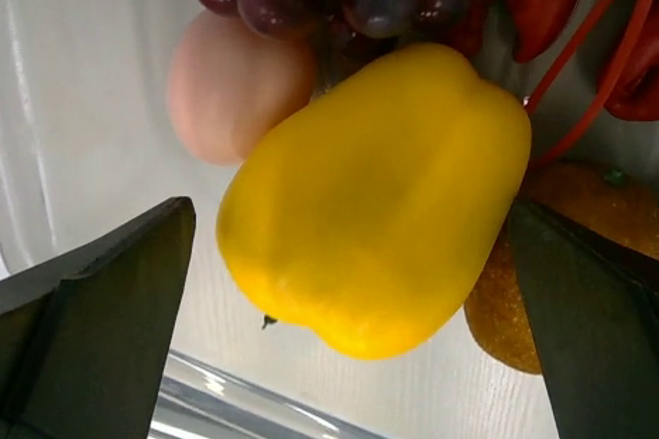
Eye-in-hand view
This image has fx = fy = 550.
Operator: From the camera's view, to catch the yellow pepper at pixel (364, 212) before it topples sideways into the food at pixel (614, 205), put the support on its left or right side?
Robot: right
Operator: From the camera's view, which side of the yellow pepper at pixel (364, 212) should I push, left or right, to slide it away from the food at pixel (614, 205)?
Robot: right
